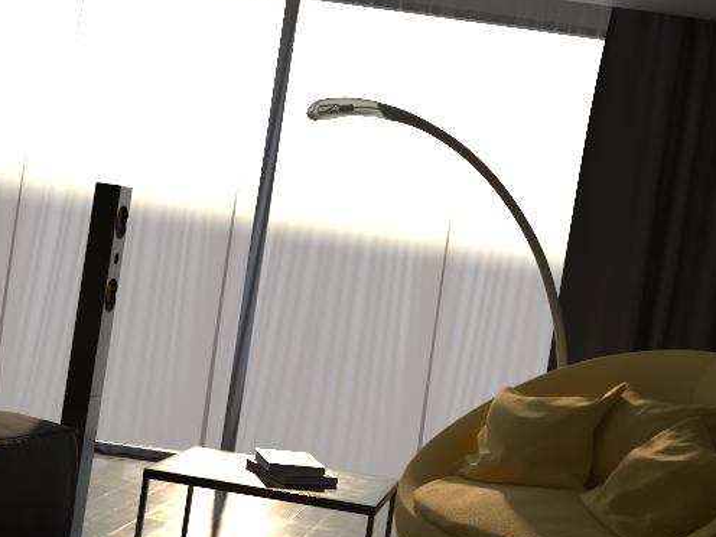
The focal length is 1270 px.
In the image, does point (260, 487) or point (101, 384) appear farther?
point (101, 384)

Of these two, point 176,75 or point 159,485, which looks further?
point 176,75

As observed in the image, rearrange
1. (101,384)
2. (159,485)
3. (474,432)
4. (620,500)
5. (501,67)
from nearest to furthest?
(101,384) < (620,500) < (474,432) < (159,485) < (501,67)

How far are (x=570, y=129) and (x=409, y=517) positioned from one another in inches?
106

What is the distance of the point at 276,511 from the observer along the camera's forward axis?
5673 mm

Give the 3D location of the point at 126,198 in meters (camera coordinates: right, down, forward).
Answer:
(-0.64, -0.19, 3.54)

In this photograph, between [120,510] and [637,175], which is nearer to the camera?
[120,510]

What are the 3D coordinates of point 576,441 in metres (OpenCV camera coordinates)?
(0.77, 0.61, 4.45)

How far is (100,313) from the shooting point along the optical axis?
3486 mm

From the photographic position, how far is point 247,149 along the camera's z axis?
21.3ft

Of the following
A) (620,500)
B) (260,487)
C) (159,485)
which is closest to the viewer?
(260,487)

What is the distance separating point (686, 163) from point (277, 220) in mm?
2062

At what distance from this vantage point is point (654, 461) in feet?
13.2

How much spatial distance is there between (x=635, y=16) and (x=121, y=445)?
3335 mm

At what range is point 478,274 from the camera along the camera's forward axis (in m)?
6.37

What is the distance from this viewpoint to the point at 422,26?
254 inches

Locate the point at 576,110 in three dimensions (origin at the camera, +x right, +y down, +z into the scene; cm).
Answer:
(112, -81, 641)

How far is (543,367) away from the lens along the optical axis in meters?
6.43

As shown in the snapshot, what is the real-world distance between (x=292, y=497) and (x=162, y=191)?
3587 mm

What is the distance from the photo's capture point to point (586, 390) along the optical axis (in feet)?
16.2

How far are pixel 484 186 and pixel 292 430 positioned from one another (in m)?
1.58

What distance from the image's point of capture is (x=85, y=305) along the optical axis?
349cm

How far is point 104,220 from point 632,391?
215cm
